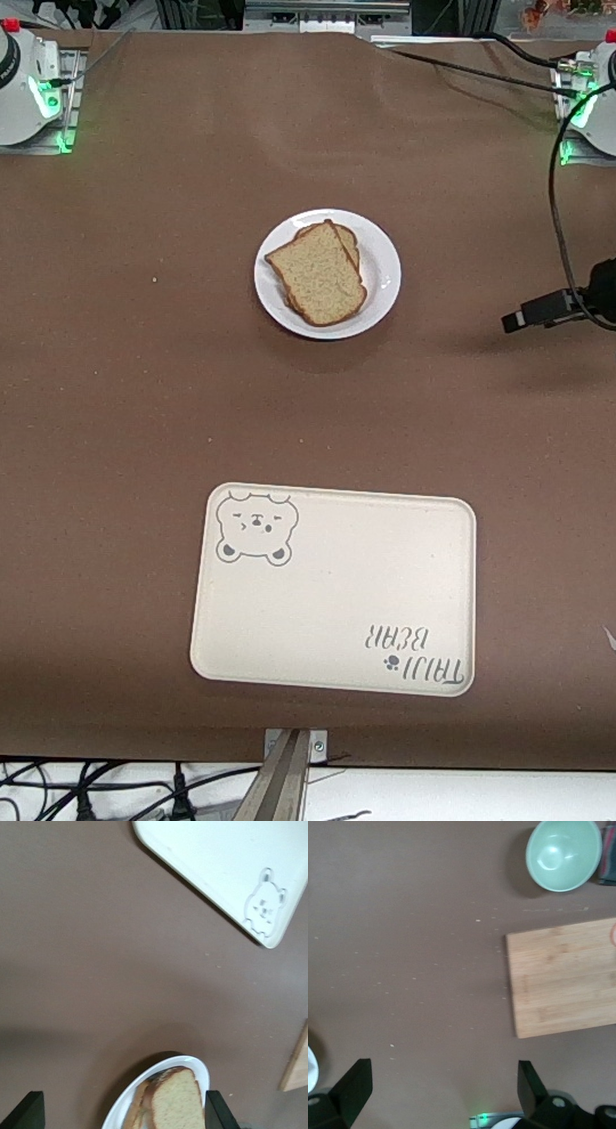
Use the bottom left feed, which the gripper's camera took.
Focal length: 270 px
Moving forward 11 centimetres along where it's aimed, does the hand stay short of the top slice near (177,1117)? yes
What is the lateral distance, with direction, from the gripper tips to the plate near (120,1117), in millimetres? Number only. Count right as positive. -25
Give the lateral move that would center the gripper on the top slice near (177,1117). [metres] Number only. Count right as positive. 0.064
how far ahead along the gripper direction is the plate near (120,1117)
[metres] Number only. 0.251
